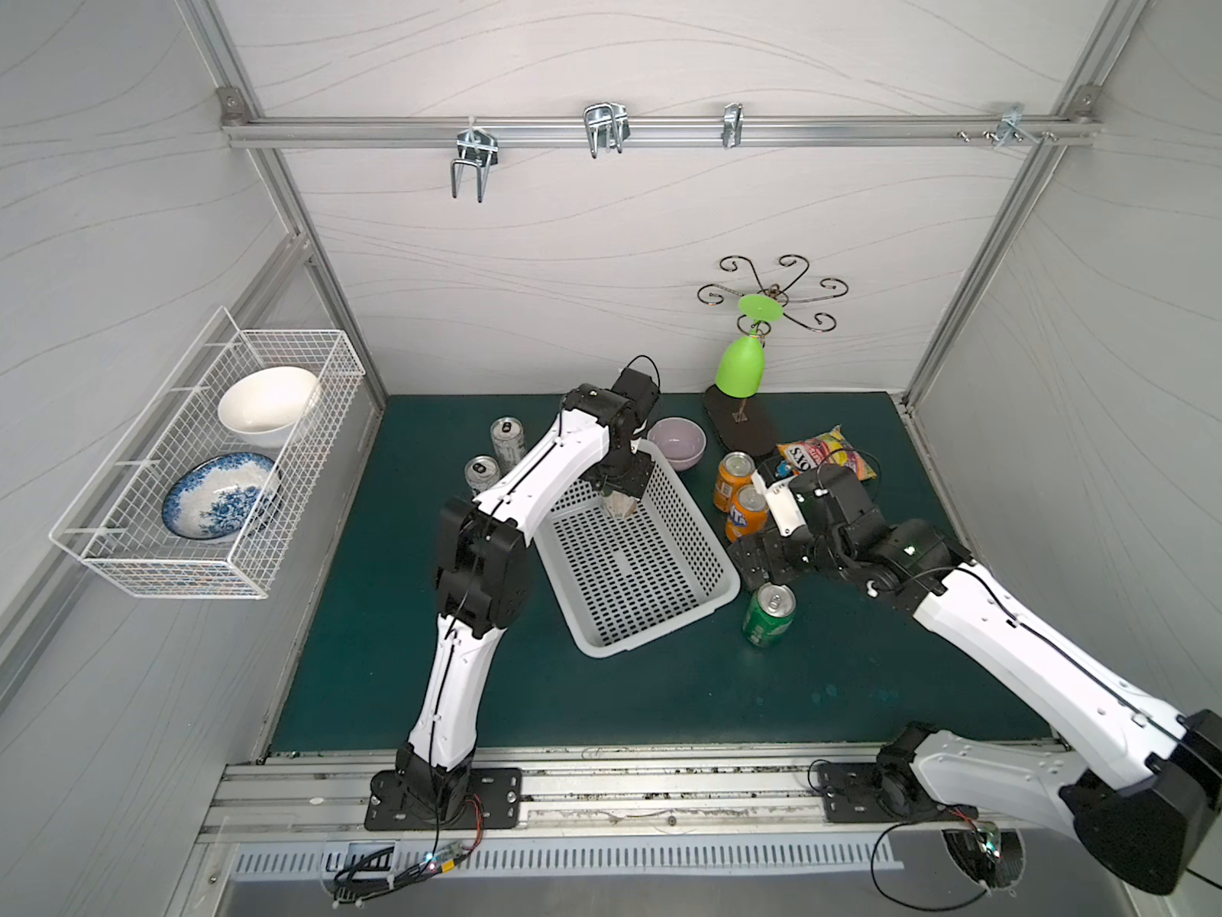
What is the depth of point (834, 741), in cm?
80.2
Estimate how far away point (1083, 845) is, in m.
0.453
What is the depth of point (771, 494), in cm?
69.7
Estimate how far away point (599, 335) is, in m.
1.145
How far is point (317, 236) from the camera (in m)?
0.965
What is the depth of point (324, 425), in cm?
72.2
